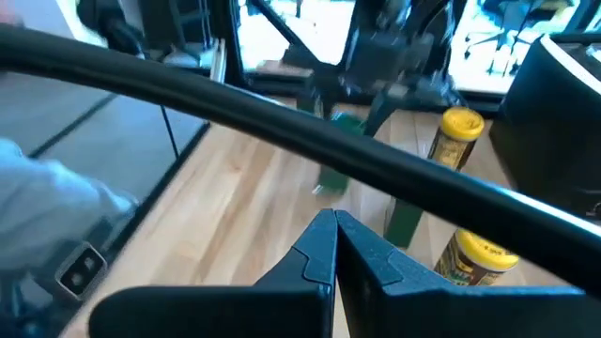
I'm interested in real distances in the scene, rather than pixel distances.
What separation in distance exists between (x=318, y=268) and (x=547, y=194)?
434 millimetres

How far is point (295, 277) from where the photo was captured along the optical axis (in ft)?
0.20

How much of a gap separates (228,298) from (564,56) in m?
0.51

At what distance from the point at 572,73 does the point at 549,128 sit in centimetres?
6.5

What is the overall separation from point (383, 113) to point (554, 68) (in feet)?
0.77

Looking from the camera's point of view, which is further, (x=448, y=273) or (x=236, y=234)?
(x=236, y=234)

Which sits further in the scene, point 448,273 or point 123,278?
point 123,278

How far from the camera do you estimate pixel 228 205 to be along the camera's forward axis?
0.42m

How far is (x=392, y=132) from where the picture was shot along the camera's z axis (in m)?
0.54

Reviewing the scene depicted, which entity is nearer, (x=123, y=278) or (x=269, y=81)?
(x=123, y=278)

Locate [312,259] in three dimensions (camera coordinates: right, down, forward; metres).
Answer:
(0.002, 0.020, 0.068)

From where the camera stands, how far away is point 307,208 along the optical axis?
1.344ft

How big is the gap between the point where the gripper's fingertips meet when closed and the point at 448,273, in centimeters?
21.9

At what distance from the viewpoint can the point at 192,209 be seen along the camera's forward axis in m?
0.41

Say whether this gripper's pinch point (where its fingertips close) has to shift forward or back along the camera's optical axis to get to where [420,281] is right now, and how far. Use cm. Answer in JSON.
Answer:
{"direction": "back", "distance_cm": 5.1}

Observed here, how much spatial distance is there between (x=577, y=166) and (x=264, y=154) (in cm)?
40.7

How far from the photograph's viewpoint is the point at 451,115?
0.38 meters

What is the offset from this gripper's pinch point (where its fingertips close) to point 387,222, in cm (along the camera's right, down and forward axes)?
(8.7, 4.2, 25.2)

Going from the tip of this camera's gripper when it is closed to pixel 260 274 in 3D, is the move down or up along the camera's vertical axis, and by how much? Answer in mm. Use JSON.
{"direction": "down", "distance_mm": 98}

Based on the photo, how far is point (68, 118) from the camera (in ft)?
6.19

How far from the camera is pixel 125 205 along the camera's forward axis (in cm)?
40.3

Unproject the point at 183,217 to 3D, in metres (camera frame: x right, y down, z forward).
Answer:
(-0.160, 0.061, 0.399)

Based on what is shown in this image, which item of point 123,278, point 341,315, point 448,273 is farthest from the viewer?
point 123,278

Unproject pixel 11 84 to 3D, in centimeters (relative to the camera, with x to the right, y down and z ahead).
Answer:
(-214.0, -62.6, 220.0)

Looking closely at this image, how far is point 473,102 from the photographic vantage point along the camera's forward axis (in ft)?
1.92

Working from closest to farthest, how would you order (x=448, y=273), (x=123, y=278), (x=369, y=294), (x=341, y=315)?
(x=369, y=294), (x=448, y=273), (x=341, y=315), (x=123, y=278)

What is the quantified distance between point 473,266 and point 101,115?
2241 mm
